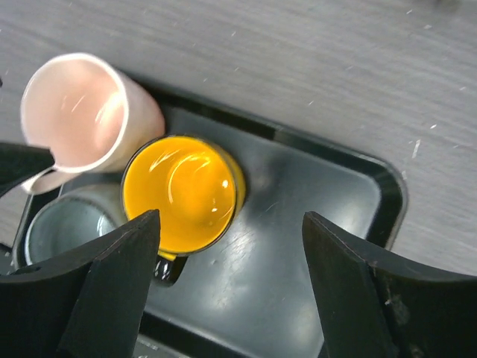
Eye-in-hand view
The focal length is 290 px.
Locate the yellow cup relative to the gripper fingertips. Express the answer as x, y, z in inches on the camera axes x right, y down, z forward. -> (-1.6, -0.9, 4.0)
